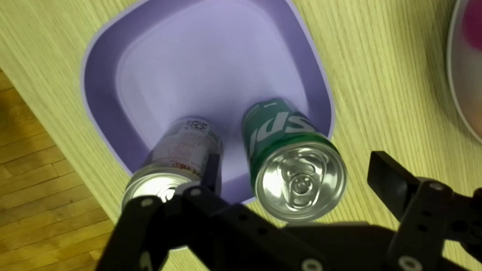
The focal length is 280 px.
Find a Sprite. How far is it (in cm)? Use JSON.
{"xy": [296, 165], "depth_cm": 15.7}
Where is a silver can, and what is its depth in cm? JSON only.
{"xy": [174, 166], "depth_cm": 16.3}
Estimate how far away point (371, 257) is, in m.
0.08
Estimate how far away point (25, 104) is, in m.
1.01
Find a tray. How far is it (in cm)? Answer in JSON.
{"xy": [188, 57], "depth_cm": 23.8}
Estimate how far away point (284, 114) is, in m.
0.20
